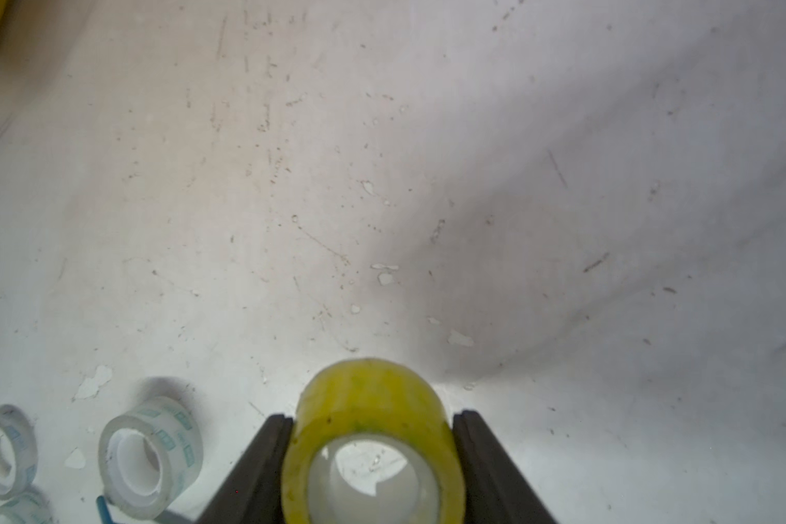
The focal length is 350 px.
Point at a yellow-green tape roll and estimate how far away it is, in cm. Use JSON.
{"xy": [364, 401], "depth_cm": 6.9}
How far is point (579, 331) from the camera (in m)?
0.123
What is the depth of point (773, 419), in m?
0.108
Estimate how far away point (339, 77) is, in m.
0.147
